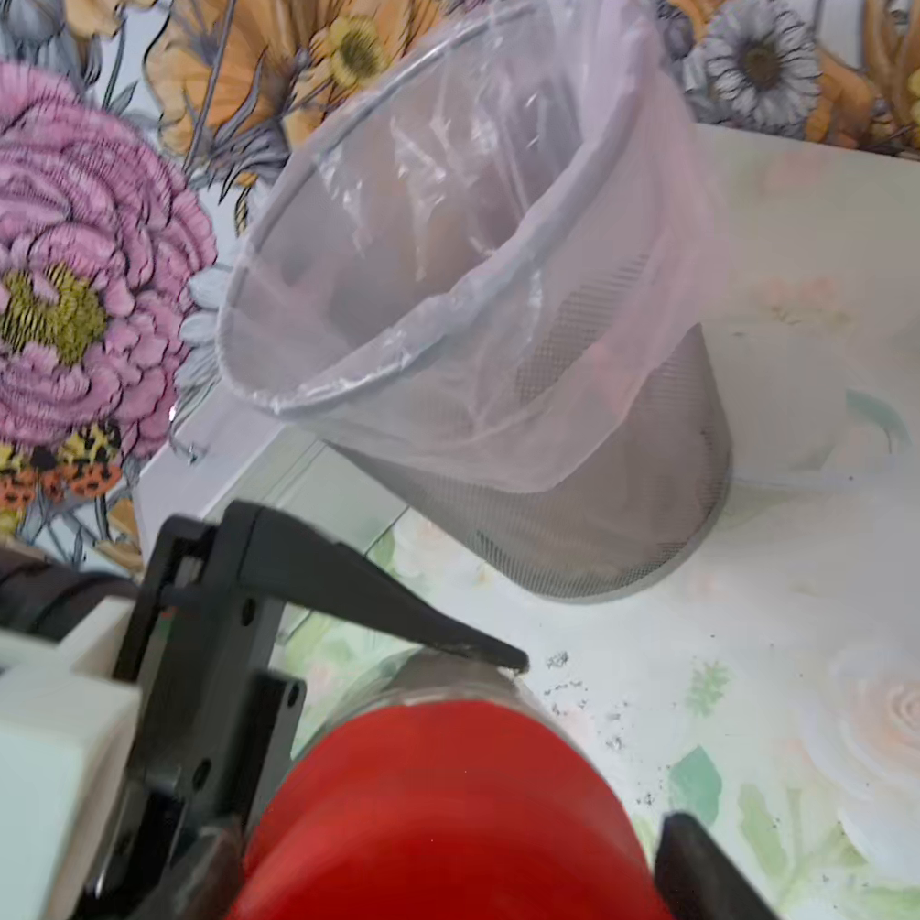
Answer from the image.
### Give the straight-line distance between the red lid at <449, 884> and the tool tip. Measure in meters.
0.026

